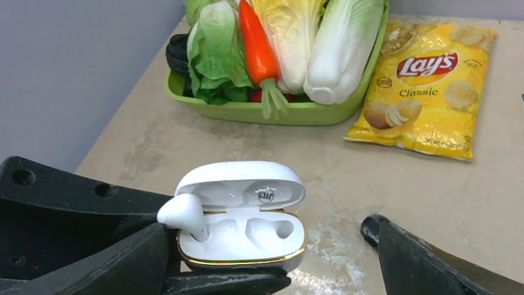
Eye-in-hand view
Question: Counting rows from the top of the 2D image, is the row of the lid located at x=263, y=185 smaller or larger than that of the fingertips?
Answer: Smaller

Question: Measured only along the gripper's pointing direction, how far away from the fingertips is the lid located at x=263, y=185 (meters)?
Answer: 0.014 m

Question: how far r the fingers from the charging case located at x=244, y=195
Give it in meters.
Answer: 0.019 m

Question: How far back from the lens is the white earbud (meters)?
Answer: 0.143 m

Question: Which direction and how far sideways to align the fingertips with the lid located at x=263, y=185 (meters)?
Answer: Left by 0.004 m

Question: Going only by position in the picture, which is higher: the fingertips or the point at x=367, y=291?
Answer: The fingertips

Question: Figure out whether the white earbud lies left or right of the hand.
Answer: Left

